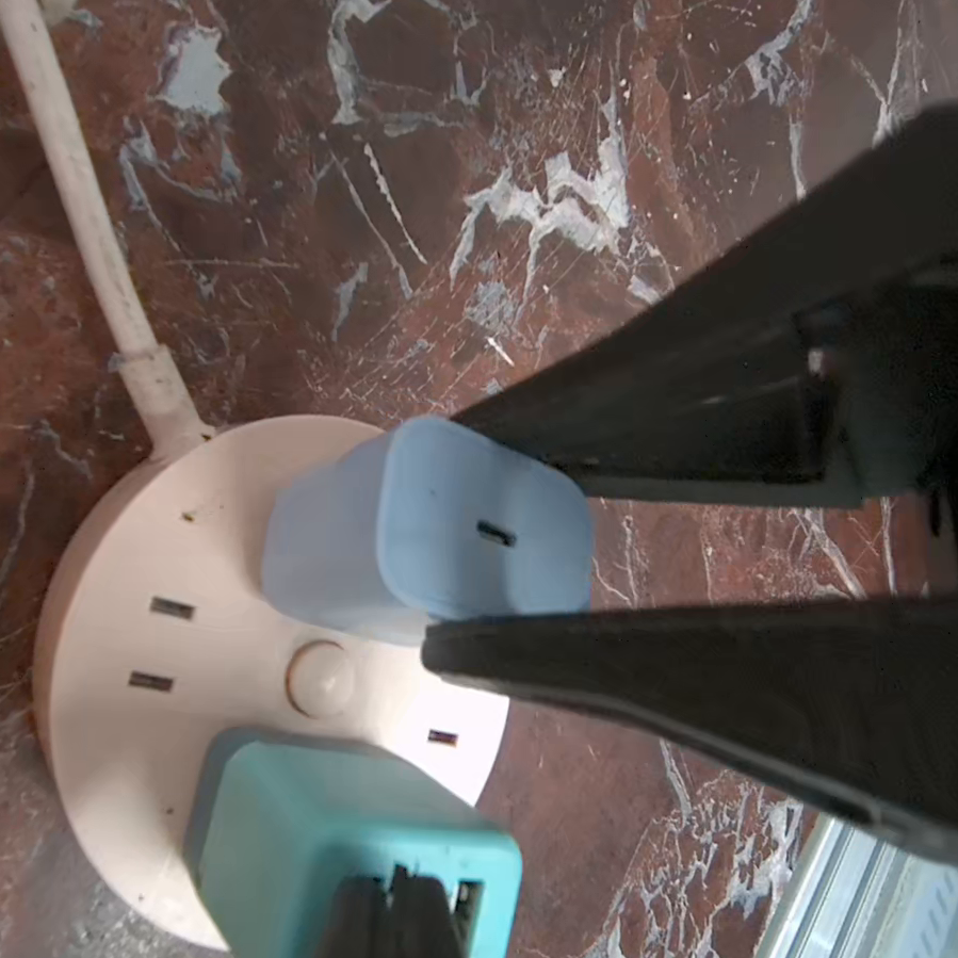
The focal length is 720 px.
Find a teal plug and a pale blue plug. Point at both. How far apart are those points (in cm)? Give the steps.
Teal plug: at (324, 839), depth: about 9.5 cm
Pale blue plug: at (423, 538), depth: about 10.2 cm
Difference in the image plane: about 4.0 cm
Depth difference = 10.2 - 9.5 = 0.7 cm
Total distance = sqrt(difference in the image plane^2 + depth difference^2) = sqrt(4.0^2 + 0.7^2) = 4.1 cm
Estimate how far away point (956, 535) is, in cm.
10.6
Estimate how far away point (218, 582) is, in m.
0.133
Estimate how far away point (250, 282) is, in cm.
17.0
